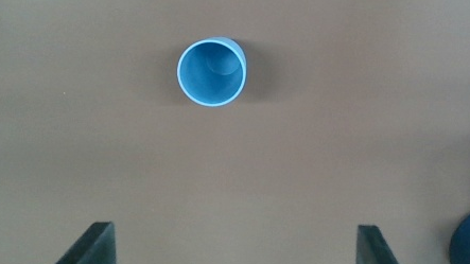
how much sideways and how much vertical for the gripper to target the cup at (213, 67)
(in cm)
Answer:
left: 6, then up: 4
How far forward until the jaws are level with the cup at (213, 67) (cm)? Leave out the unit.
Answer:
42
